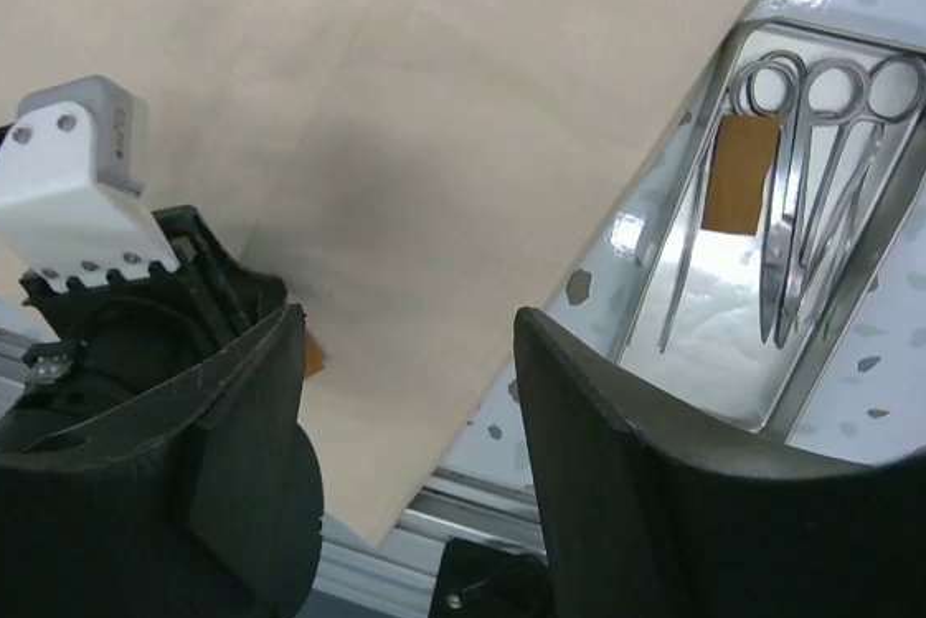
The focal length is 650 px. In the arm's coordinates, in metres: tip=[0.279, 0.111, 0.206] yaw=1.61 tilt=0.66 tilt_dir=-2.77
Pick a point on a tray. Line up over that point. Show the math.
Tray: at (715, 364)
Spot straight below the gripper: (505, 182)
Offset right in the picture ≈ 0.110 m
Offset up in the picture ≈ -0.091 m
Picture right, in the arm's axes = (cos(yaw), sin(yaw)) = (cos(1.61), sin(1.61)) = (-0.039, 0.999)
Picture up, in the arm's axes = (-sin(yaw), cos(yaw)) = (-0.999, -0.039)
Move = offset right × picture right + offset up × picture up = 0.110 × (-0.039, 0.999) + (-0.091) × (-0.999, -0.039) = (0.087, 0.113) m
Goal = tip + move = (0.279, 0.111) + (0.087, 0.113) = (0.366, 0.224) m
Length of the move = √(0.087² + 0.113²) = 0.143 m
Lined up before the move (within 0.02 m)? 0.143 ≥ 0.02, so no
